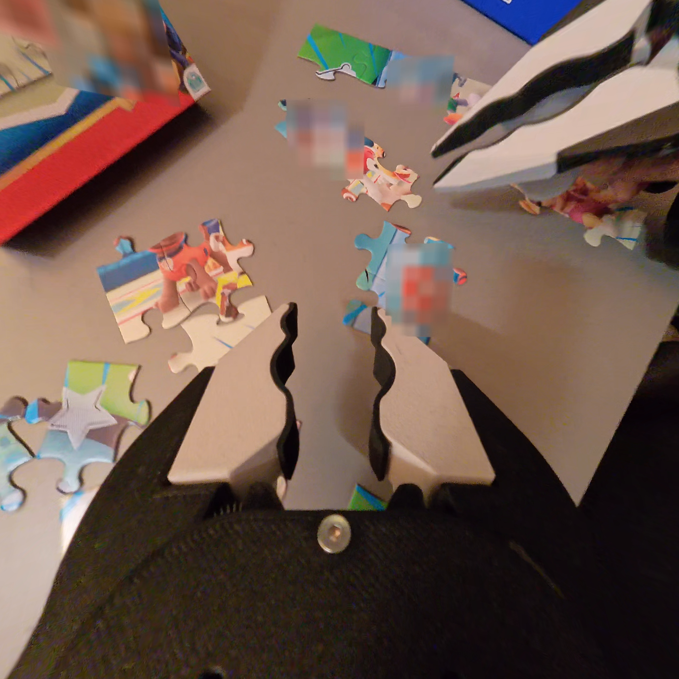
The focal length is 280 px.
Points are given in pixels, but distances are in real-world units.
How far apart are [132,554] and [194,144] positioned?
0.877 feet

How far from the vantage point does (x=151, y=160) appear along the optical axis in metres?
0.216

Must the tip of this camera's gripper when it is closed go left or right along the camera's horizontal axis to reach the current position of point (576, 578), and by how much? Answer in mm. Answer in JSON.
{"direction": "right", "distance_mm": 40}

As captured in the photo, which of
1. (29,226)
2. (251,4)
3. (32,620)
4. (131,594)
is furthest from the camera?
(251,4)

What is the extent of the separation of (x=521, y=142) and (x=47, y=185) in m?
0.271

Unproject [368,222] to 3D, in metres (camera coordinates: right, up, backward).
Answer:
(0.022, 0.089, -0.216)

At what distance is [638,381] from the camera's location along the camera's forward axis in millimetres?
200

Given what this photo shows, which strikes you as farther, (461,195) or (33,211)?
(461,195)

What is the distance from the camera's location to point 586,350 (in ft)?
0.665

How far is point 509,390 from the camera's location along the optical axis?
19.3cm

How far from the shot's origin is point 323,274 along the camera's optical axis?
20.4 centimetres

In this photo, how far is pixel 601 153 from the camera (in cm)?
12.8

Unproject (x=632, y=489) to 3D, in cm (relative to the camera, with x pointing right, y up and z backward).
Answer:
(17.7, -9.1, -17.2)

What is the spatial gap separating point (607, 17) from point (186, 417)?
240 mm

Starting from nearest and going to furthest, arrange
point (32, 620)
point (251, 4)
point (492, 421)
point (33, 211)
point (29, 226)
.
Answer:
point (492, 421) < point (32, 620) < point (33, 211) < point (29, 226) < point (251, 4)

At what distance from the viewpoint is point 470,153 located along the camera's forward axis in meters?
0.161

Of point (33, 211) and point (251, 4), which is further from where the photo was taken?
point (251, 4)

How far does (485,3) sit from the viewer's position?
26.8cm

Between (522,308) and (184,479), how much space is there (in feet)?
0.747

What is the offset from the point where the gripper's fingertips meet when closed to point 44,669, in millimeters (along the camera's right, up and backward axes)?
(-41, -60, 113)

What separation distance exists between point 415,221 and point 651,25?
0.133 m

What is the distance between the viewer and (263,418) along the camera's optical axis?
0.252ft

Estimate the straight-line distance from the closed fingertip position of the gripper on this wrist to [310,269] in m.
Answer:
0.066

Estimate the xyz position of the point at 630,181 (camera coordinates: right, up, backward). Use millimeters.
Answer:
(172, 93, -168)

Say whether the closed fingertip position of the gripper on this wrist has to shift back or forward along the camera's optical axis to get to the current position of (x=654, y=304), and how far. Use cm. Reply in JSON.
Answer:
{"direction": "forward", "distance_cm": 6.2}

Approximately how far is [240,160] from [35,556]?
10.96 inches

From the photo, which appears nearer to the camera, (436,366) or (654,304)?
(436,366)
